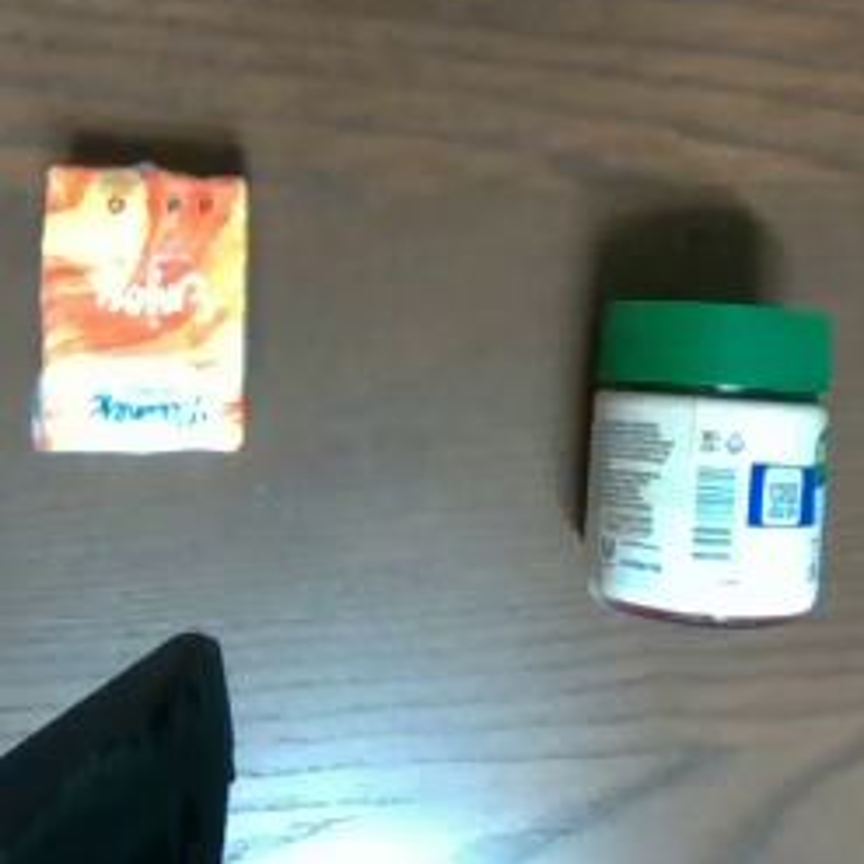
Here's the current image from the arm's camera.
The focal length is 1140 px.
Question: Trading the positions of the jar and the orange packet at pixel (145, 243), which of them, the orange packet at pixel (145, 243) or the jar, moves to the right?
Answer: the orange packet

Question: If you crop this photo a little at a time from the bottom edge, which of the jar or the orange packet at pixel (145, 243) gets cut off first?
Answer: the jar

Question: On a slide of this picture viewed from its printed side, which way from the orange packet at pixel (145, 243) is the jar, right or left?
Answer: right

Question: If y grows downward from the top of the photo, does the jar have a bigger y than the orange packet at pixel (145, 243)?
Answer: yes

